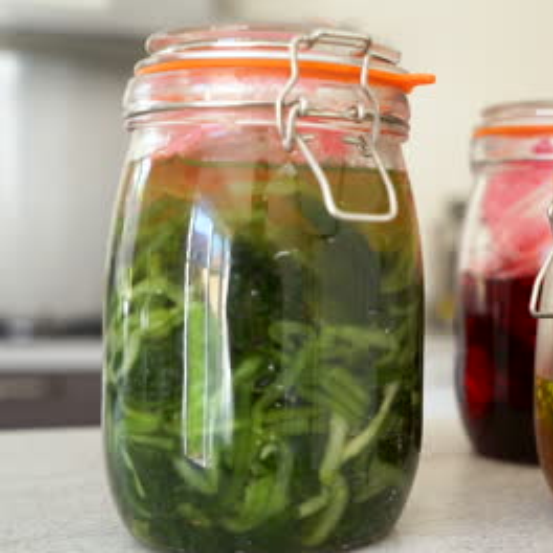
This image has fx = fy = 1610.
At its longest, the glass jar lid @ (281,89) measures roughly 97 millimetres.
From the lens, the orange rubber gasket @ (304,68) is about 570 millimetres away.
Physically, the orange rubber gasket @ (304,68) is about 109 millimetres in length.
Physically, the metal clamp @ (361,114) is about 68 millimetres in length.
